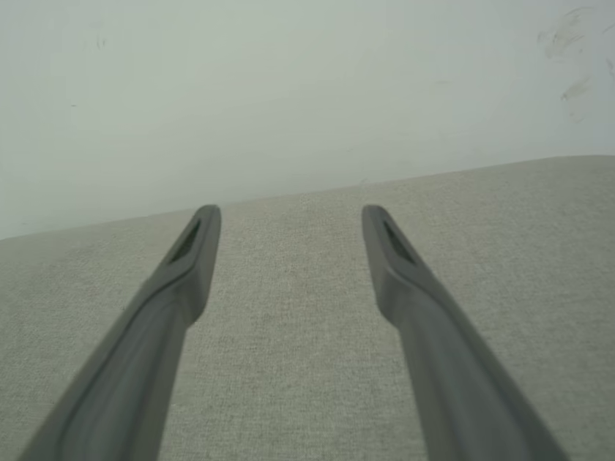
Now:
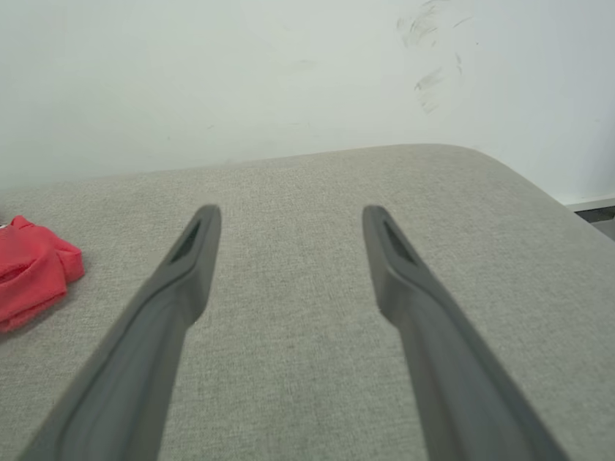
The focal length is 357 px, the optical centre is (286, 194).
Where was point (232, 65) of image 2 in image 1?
[371, 94]
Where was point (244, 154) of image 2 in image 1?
[380, 174]
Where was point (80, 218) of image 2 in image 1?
[270, 231]
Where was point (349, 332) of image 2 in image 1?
[541, 329]
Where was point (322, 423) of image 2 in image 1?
[531, 400]
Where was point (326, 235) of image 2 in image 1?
[497, 246]
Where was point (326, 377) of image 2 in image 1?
[526, 364]
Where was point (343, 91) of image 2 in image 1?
[481, 108]
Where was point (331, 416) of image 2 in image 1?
[538, 396]
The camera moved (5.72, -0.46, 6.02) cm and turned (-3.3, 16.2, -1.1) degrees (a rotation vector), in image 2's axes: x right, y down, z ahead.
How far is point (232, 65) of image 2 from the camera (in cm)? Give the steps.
In image 1: (371, 94)
Lens distortion: small
Without the rotation = (371, 94) rotated by (3.3, -16.2, 1.1) degrees = (271, 75)
Disparity in x = 271 − 232 = 39 px
Pixels from centre = 271 − 286 = -15 px
Depth = (focal length × move right − pixels from centre × move ahead) / disparity = (357 × 5.72 − (-15) × 6.02) / 39 = (2042.04 − (-90.3)) / 39 = 2132.34 / 39 = 54.7 cm
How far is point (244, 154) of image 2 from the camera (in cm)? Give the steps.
In image 1: (380, 174)
Lens distortion: small
Without the rotation = (380, 174) rotated by (3.3, -16.2, 1.1) degrees = (278, 155)
Disparity in x = 278 − 244 = 34 px
Pixels from centre = 278 − 286 = -8 px
Depth = (focal length × move right − pixels from centre × move ahead) / disparity = (357 × 5.72 − (-8) × 6.02) / 34 = (2042.04 − (-48.16)) / 34 = 2090.2 / 34 = 61.5 cm
